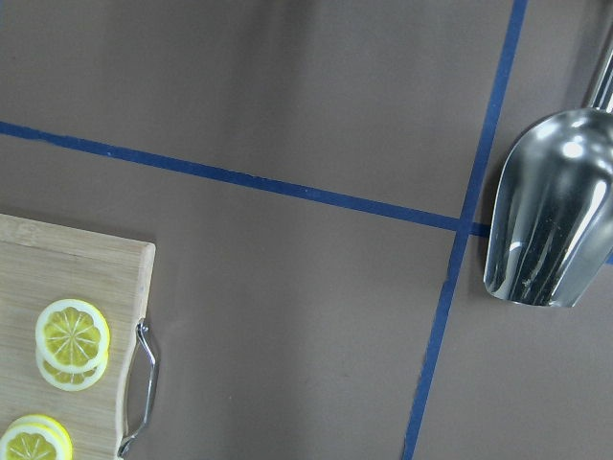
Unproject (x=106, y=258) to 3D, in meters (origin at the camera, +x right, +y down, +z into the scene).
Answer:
(-0.158, 0.023, 0.349)

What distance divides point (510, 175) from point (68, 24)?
36.5 centimetres

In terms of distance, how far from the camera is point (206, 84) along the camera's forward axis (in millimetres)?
350

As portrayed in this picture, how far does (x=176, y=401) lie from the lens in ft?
1.217

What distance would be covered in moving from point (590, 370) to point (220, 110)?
35.8cm

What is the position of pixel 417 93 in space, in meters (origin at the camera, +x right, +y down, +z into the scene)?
(0.084, -0.104, 0.341)

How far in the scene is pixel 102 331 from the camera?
34.7cm

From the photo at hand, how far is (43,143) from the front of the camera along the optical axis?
36.2 cm

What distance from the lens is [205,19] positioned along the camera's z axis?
0.347 meters

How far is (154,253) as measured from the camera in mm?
362

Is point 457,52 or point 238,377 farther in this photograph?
point 238,377

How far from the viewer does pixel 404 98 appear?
1.121 ft

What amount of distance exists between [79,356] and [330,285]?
0.206 m

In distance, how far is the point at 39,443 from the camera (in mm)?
350

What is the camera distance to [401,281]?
353 millimetres

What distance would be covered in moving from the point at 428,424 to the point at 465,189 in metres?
0.192

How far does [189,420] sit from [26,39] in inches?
13.36

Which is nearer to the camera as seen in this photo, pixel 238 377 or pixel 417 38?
pixel 417 38

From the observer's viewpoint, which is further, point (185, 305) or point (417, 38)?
point (185, 305)

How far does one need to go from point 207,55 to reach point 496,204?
0.252 metres

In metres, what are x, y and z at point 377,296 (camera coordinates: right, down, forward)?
(0.056, 0.055, 0.355)
